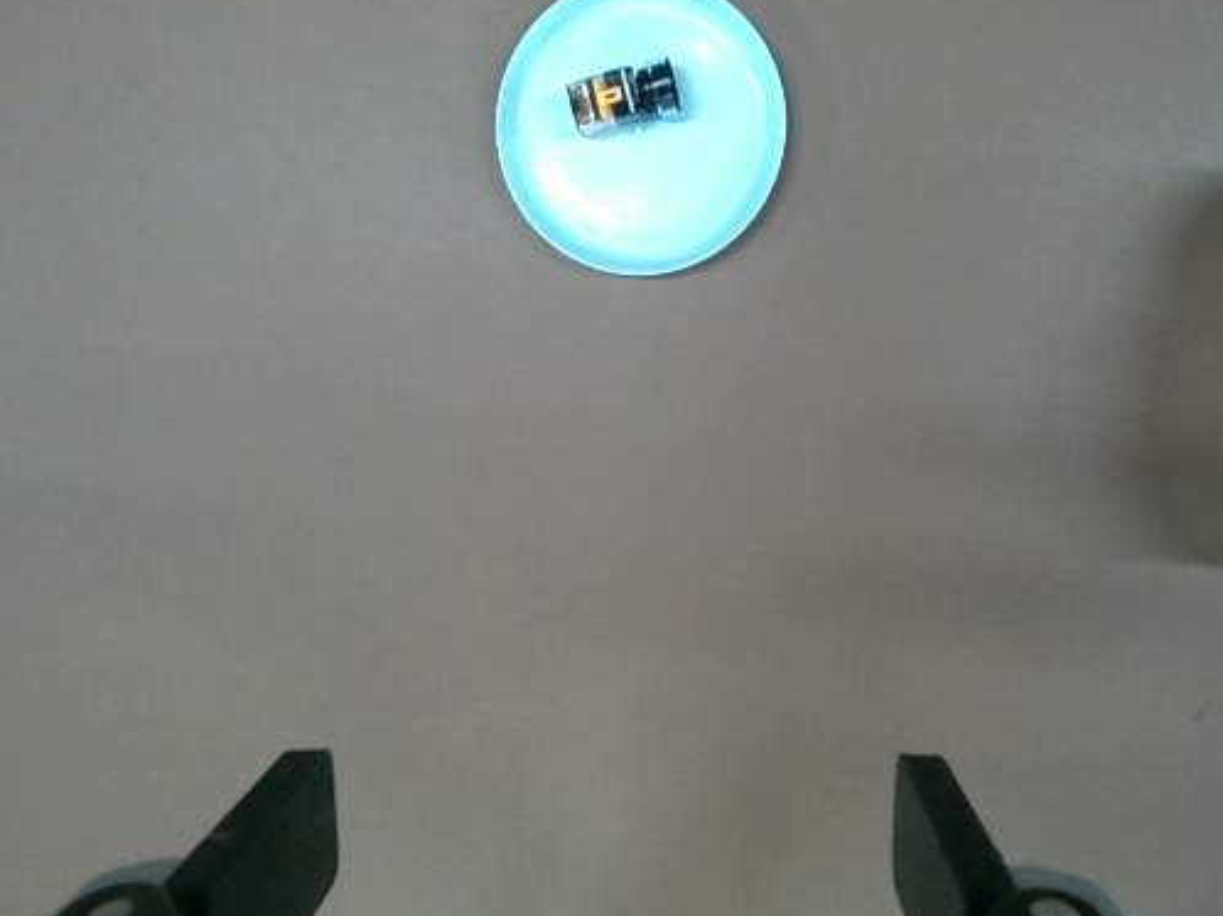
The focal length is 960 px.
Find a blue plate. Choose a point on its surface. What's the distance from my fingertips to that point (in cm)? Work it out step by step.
Where the fingertips would meet: pixel (616, 807), depth ≈ 16.4 cm
Blue plate: pixel (644, 202), depth ≈ 62.0 cm
Forward = object depth − fingertip depth = 62.0 − 16.4 = 45.6 cm
Right of the fingertips ≈ -1.0 cm
Down from the fingertips ≈ -22.2 cm
Straight-line distance = √(forward² + right² + down²) = √(45.6² + (-1.0)² + (-22.2)²) = 50.7 cm
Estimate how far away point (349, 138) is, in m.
0.634
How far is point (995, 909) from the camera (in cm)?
10.9
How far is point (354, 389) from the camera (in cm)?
66.2
